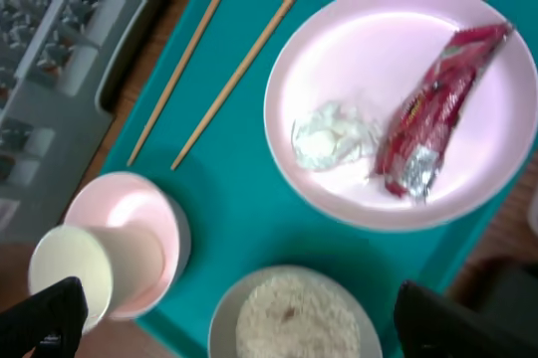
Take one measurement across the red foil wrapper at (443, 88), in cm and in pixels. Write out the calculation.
True size ≈ 13.2 cm
Edges: (390, 193), (475, 28)
Size in pixels = √((475 - 390)² + (193 - 28)²) = 186 px
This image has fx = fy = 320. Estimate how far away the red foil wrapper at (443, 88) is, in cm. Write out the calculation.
Depth = focal length · true size / size in pixels = 320 · 13.2 / 186 = 22.7 cm
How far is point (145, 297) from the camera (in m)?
0.272
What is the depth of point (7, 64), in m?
0.363
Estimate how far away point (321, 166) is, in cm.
24.7
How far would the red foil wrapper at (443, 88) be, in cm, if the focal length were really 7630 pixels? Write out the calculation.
Depth = focal length · true size / size in pixels = 7630 · 13.2 / 186 = 541.5 cm
